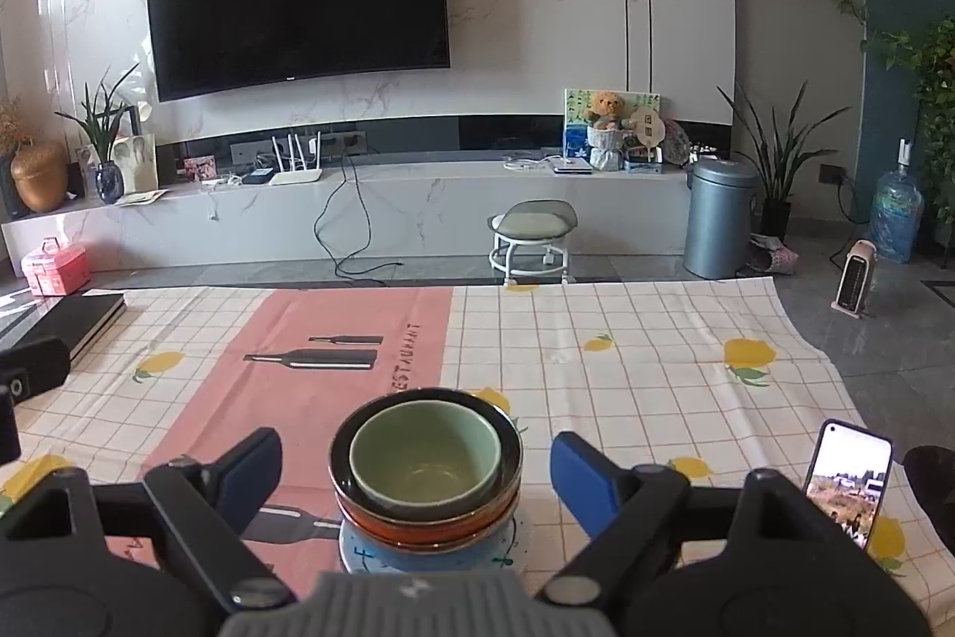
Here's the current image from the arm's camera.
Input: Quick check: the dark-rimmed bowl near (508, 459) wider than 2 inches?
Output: Yes
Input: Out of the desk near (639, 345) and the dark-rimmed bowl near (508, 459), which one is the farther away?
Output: The desk
